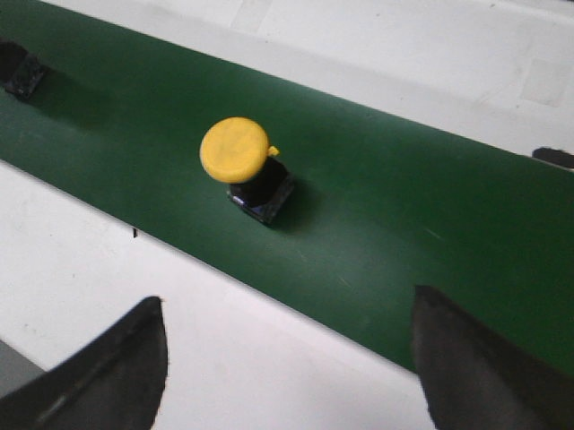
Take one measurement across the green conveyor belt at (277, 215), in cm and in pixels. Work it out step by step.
True span ≈ 14.5 cm
Endpoints: (255, 286), (317, 91)
Span in pixels = √((317 − 255)² + (286 − 91)²) = 205 px
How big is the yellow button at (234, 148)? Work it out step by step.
True span ≈ 3.6 cm
Endpoints: (209, 174), (258, 125)
Span in pixels = √((258 − 209)² + (174 − 125)²) = 69 px
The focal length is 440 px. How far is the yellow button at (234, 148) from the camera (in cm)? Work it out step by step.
Distance = focal length × true span ÷ span in pixels = 440 × 3.6 ÷ 69 = 23.0 cm
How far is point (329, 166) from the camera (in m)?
0.300
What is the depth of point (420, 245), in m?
0.272
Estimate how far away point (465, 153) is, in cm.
28.4
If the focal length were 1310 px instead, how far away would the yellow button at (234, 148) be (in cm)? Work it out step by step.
Distance = focal length × true span ÷ span in pixels = 1310 × 3.6 ÷ 69 = 68.3 cm
